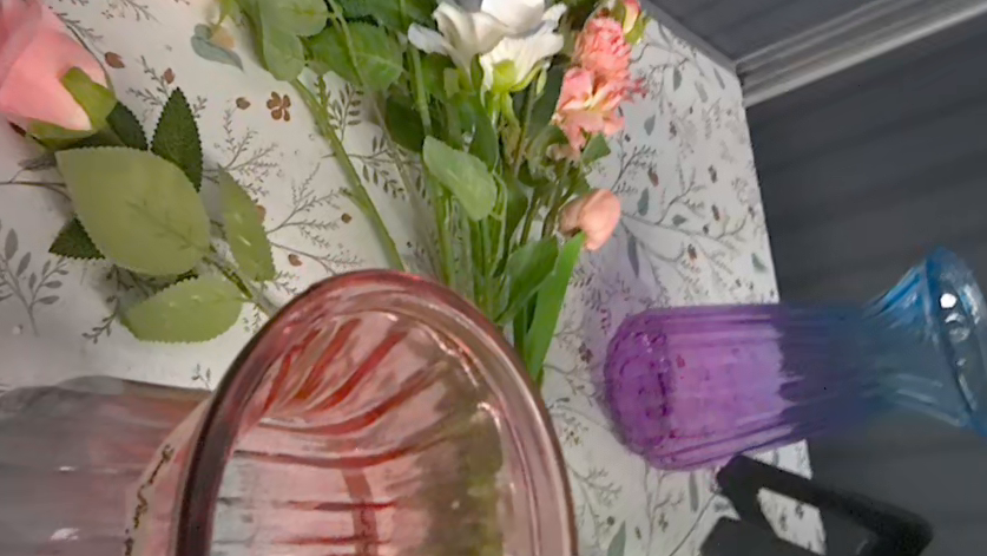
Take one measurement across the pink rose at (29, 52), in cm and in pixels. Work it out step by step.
Real size ≈ 4.4 cm
Edge pixels: (18, 120), (38, 0)
Size in the image = sqrt((38 - 18)^2 + (120 - 0)^2) = 122 px
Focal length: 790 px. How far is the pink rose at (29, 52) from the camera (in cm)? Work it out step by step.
Depth = focal length * real size / size in the image = 790 * 4.4 / 122 = 28.5 cm
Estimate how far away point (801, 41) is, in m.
0.90
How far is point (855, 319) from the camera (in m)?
0.47
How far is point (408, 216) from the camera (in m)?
0.48
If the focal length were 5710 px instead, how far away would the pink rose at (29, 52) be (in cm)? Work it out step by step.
Depth = focal length * real size / size in the image = 5710 * 4.4 / 122 = 205.9 cm
